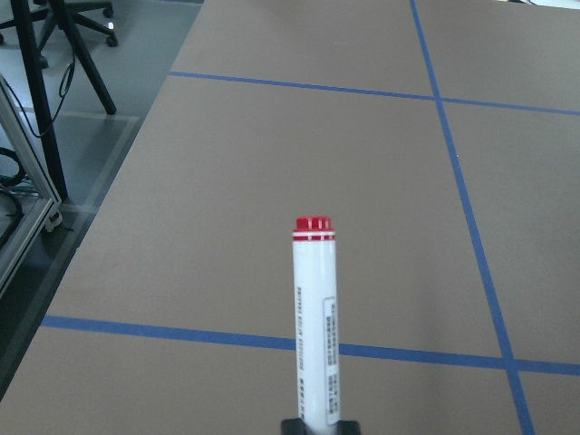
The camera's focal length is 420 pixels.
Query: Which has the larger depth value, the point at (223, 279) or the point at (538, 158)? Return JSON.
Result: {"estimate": "point at (538, 158)"}
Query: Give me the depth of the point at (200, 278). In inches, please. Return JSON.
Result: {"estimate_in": 16.1}
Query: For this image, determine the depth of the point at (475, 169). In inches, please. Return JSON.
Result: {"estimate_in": 21.0}
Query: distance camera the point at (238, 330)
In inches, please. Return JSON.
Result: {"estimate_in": 14.8}
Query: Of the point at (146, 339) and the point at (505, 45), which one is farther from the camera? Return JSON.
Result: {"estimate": "point at (505, 45)"}
